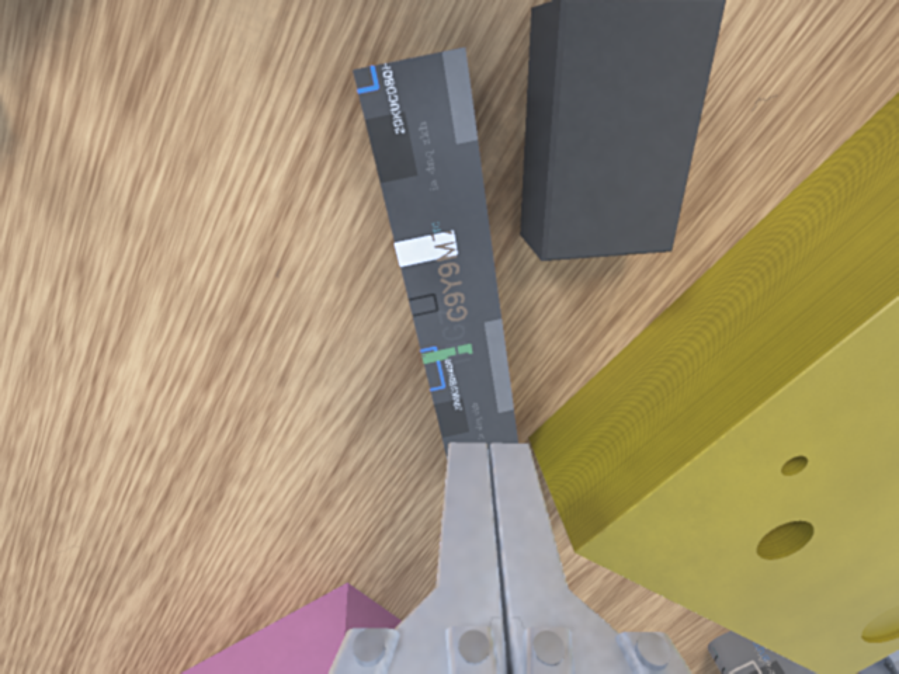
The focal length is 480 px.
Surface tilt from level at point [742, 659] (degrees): 90 deg
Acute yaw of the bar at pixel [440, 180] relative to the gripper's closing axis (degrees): 79 deg
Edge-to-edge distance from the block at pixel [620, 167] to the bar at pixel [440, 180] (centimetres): 1.3 cm
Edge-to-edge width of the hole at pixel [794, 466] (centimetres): 0.9 cm
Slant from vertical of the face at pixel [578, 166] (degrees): 90 deg
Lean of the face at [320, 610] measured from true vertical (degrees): 0 deg
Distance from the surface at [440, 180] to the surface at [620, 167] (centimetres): 5.0 cm
